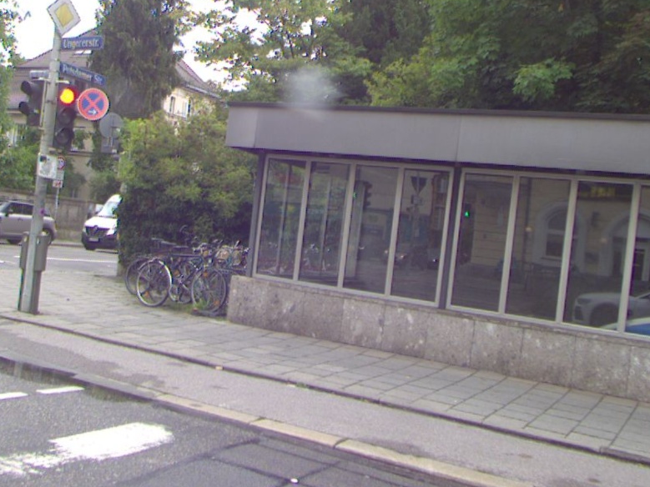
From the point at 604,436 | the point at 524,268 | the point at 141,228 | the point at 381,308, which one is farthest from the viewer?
the point at 141,228

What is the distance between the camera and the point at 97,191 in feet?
148

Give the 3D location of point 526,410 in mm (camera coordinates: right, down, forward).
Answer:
(1958, 1584, 8336)

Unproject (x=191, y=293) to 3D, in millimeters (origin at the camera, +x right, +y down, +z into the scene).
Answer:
(-1986, 719, 12015)

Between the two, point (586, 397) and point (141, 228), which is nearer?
point (586, 397)

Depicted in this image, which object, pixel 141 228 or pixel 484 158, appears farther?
pixel 141 228

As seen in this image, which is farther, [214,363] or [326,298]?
[326,298]

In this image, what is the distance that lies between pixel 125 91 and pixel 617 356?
40680 mm

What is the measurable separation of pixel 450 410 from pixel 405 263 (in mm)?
7190

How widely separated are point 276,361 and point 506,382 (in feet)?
8.82

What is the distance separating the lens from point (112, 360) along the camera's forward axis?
8.49 metres

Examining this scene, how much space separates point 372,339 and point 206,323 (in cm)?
238

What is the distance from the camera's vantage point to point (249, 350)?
9.89 m

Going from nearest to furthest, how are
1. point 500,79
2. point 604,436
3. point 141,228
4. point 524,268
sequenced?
point 604,436 → point 500,79 → point 524,268 → point 141,228

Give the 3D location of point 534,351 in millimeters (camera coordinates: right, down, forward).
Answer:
(2466, 1237, 10090)

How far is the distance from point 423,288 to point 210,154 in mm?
5385

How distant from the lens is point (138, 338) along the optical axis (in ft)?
31.9

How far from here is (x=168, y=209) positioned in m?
17.5

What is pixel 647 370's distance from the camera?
31.3 ft

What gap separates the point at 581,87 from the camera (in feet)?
47.1

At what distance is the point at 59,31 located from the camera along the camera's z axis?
10601mm

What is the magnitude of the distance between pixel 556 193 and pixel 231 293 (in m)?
5.72

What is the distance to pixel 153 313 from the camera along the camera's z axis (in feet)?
39.7
